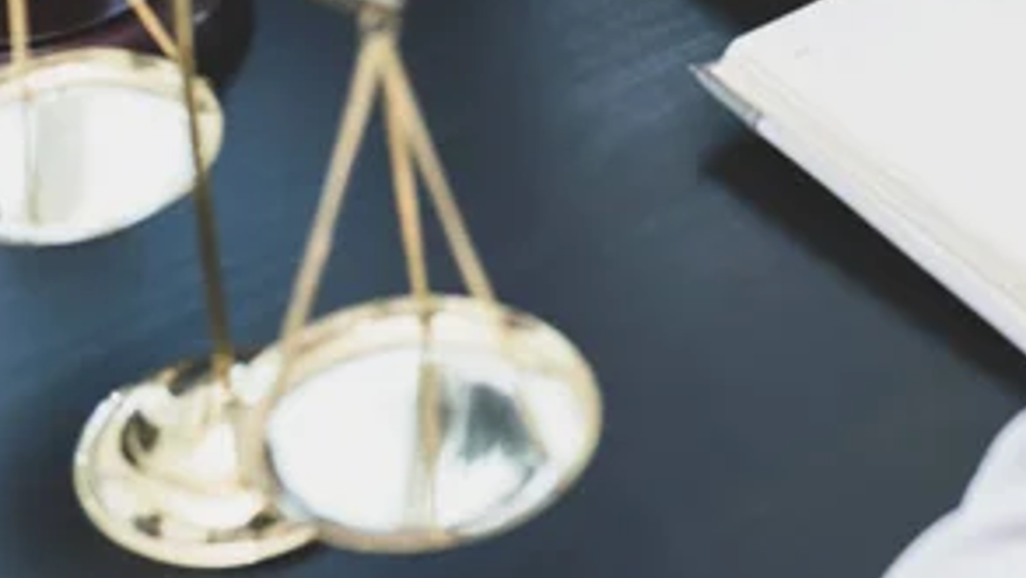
Question: Which is closer to where the photo was taken from, the scale pan at 428,422 or the sound block?
A: the scale pan
B: the sound block
Answer: A

Question: At what distance from the camera does point 576,71 appear?
A: 86 cm
B: 152 cm
C: 267 cm
Answer: A

Question: Depth estimate for point 698,145, please.
A: 364 cm
B: 759 cm
C: 174 cm
D: 84 cm
Answer: D

